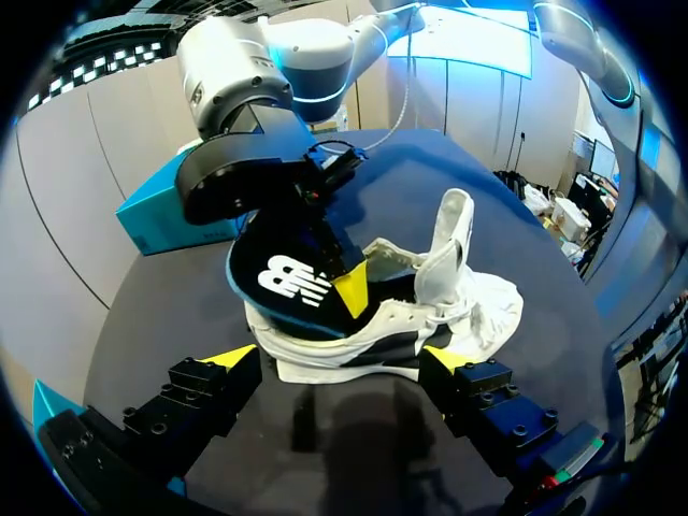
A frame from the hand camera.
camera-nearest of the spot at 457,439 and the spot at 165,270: The spot at 457,439
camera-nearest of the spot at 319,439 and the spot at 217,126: The spot at 217,126
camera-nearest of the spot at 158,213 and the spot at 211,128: The spot at 211,128
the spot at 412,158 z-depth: 58.2 centimeters
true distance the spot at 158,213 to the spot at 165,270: 11.6 centimeters
